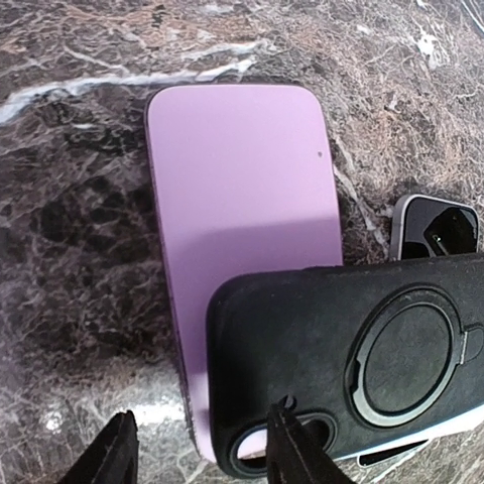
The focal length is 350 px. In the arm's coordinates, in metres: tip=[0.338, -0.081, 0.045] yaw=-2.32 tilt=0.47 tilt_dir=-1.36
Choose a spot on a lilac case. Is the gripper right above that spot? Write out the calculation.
Lilac case: at (246, 196)
Where the gripper would land: (184, 394)
Offset right in the picture ~ 0.024 m
Offset up in the picture ~ 0.068 m
Picture right, in the arm's axes = (cos(yaw), sin(yaw)) = (cos(-2.32), sin(-2.32)) = (-0.681, -0.732)
Picture up, in the arm's axes = (-sin(yaw), cos(yaw)) = (0.732, -0.681)
Move = offset right * picture right + offset up * picture up = 0.024 * (-0.681, -0.732) + 0.068 * (0.732, -0.681) = (0.033, -0.064) m
New position = tip + move = (0.338, -0.081) + (0.033, -0.064) = (0.371, -0.145) m
Length of the move = sqrt(0.033**2 + (-0.064)**2) = 0.072 m
Lined up (within 0.02 m)? 0.072 >= 0.02, so no
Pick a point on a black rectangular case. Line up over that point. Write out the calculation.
Black rectangular case: at (380, 352)
Where the gripper would land: (184, 394)
Offset right in the picture ~ 0.063 m
Offset up in the picture ~ 0.014 m
Picture right, in the arm's axes = (cos(yaw), sin(yaw)) = (cos(-2.32), sin(-2.32)) = (-0.681, -0.732)
Picture up, in the arm's axes = (-sin(yaw), cos(yaw)) = (0.732, -0.681)
Move = offset right * picture right + offset up * picture up = 0.063 * (-0.681, -0.732) + 0.014 * (0.732, -0.681) = (-0.033, -0.056) m
New position = tip + move = (0.338, -0.081) + (-0.033, -0.056) = (0.305, -0.137) m
Length of the move = sqrt((-0.033)**2 + (-0.056)**2) = 0.065 m
Lined up before moving (within 0.02 m)? 0.065 >= 0.02, so no
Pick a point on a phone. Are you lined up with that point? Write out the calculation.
Phone: at (432, 227)
Where the gripper would land: (184, 394)
Offset right in the picture ~ 0.123 m
Offset up in the picture ~ 0.057 m
Picture right, in the arm's axes = (cos(yaw), sin(yaw)) = (cos(-2.32), sin(-2.32)) = (-0.681, -0.732)
Picture up, in the arm's axes = (-sin(yaw), cos(yaw)) = (0.732, -0.681)
Move = offset right * picture right + offset up * picture up = 0.123 * (-0.681, -0.732) + 0.057 * (0.732, -0.681) = (-0.042, -0.129) m
New position = tip + move = (0.338, -0.081) + (-0.042, -0.129) = (0.296, -0.210) m
Length of the move = sqrt((-0.042)**2 + (-0.129)**2) = 0.136 m
Lined up (within 0.02 m)? 0.136 >= 0.02, so no
